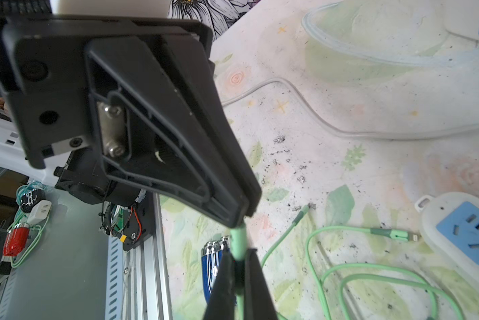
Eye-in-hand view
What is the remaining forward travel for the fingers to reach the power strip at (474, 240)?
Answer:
64 millimetres.
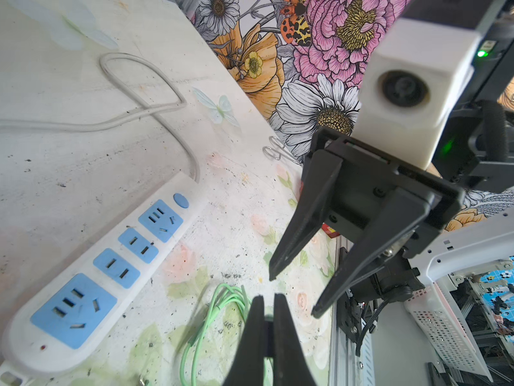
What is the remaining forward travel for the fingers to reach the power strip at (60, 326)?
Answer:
28 millimetres.
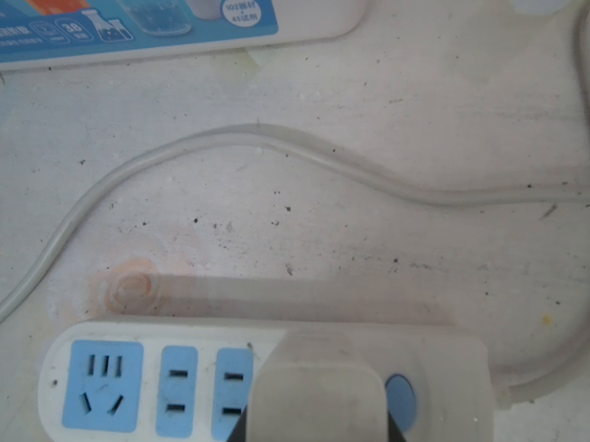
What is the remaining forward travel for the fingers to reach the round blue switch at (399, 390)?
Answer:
22 millimetres.
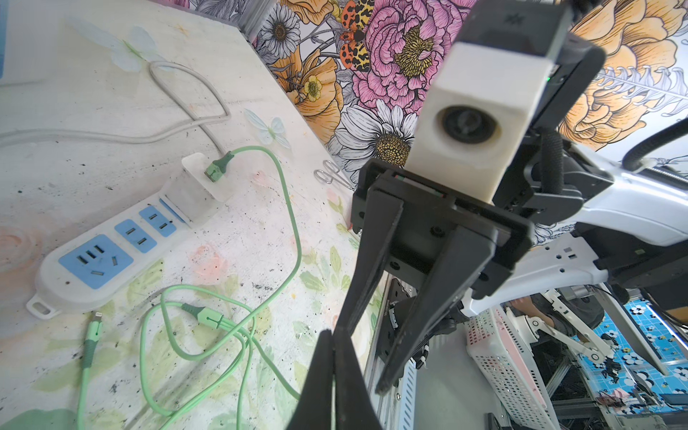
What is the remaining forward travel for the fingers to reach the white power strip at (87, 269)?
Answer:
92 millimetres.
